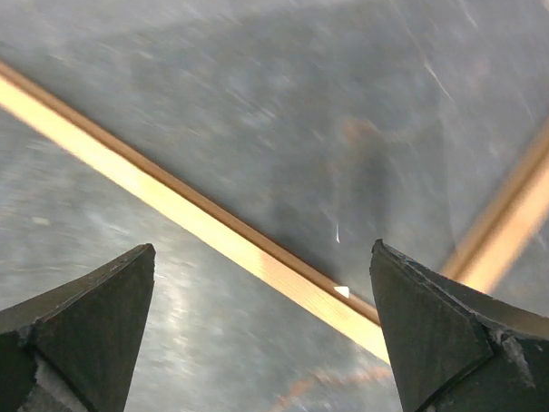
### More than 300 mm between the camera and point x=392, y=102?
no

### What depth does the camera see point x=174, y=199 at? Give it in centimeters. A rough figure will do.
24

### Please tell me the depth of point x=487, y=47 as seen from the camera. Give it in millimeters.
222

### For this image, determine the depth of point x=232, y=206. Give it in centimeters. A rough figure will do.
24

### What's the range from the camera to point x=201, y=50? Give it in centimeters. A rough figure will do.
24

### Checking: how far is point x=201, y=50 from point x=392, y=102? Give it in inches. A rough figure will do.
5

